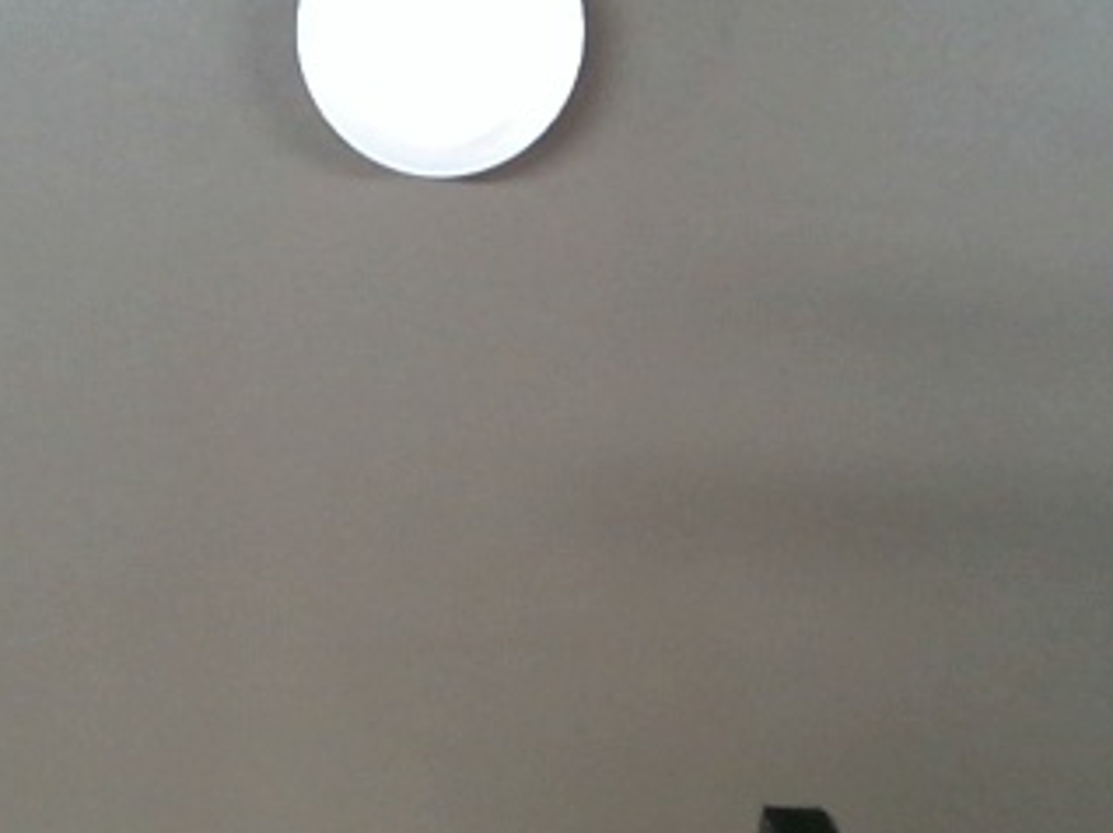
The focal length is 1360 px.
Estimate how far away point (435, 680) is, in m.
0.671
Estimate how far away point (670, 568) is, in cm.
65.5
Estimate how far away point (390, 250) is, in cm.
62.9
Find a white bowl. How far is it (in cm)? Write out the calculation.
Location: (439, 26)
Edge pixels: (299, 29), (582, 29)
Size in pixels = 582 - 299 = 283 px
Real size: about 12.2 cm
Depth = focal length * real size / size in pixels = 1360 * 12.2 / 283 = 58.6 cm
